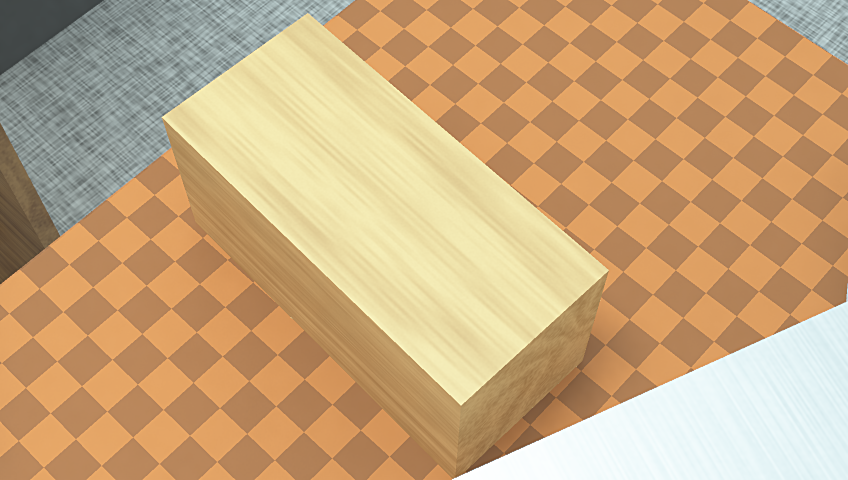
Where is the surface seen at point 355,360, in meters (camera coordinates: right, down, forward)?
(-0.021, 0.037, 0.368)

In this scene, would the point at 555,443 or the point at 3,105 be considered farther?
the point at 3,105

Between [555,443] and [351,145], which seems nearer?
[555,443]

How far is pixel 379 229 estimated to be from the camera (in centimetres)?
34.1

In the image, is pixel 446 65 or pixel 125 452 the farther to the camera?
pixel 446 65

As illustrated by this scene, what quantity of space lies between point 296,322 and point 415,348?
8.3cm

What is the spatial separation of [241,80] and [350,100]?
0.113 ft

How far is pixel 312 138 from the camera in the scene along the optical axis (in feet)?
1.17

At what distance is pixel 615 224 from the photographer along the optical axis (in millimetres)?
414

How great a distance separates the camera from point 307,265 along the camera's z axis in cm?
34.1

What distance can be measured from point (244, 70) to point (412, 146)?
5.9 centimetres

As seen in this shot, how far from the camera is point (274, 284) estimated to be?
1.263ft

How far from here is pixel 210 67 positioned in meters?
1.63

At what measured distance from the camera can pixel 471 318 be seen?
1.073 ft

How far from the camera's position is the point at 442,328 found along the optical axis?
0.33 meters

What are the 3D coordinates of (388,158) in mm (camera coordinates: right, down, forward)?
(-10, -24, 352)

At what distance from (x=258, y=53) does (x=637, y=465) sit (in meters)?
0.24
